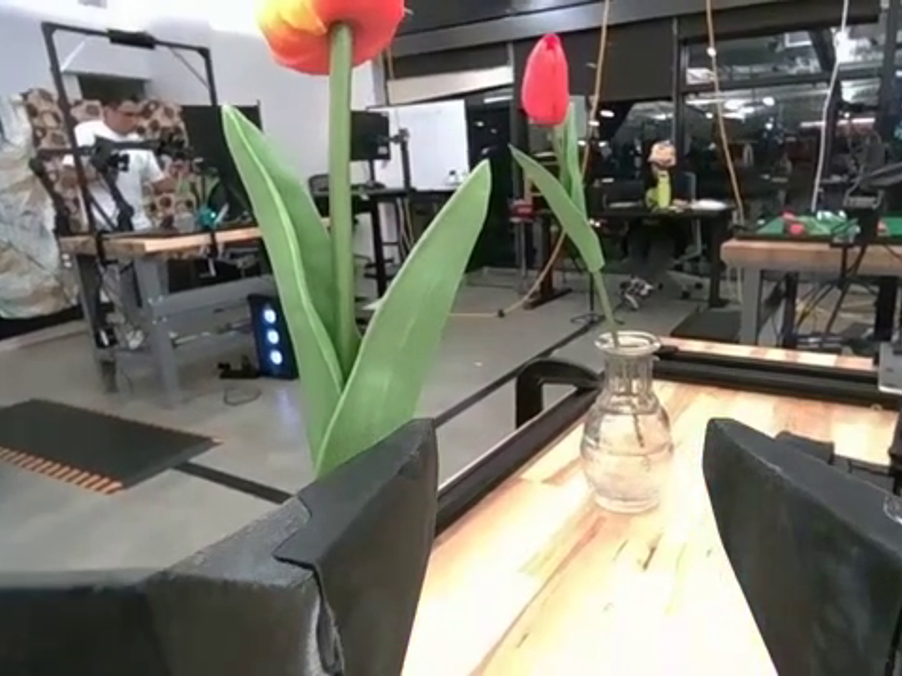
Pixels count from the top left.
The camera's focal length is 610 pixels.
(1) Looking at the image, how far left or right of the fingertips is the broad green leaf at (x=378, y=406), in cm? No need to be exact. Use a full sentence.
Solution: To line the gripper up with the broad green leaf at (x=378, y=406), it needs to move 4 centimeters left.
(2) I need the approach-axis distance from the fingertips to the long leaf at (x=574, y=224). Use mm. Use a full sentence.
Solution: Along the gripper's pointing direction, the long leaf at (x=574, y=224) lies ahead of the fingertips by 306 millimeters.
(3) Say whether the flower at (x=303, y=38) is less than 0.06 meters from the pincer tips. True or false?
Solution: False
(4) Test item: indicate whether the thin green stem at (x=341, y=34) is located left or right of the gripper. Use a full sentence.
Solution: To grasp the thin green stem at (x=341, y=34), the jaws have to slide left.
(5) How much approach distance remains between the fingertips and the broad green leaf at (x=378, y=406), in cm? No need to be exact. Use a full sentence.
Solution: Along the tool axis, the broad green leaf at (x=378, y=406) sits beyond the tool tip by 1 centimeter.
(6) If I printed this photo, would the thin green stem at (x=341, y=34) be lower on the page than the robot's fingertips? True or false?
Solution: False.
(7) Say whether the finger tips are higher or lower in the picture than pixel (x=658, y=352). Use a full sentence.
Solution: The finger tips are lower in the picture.
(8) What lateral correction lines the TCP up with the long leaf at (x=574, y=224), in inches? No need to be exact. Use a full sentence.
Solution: The horizontal offset in the image from the tool tip to the long leaf at (x=574, y=224) is 1 inch right.
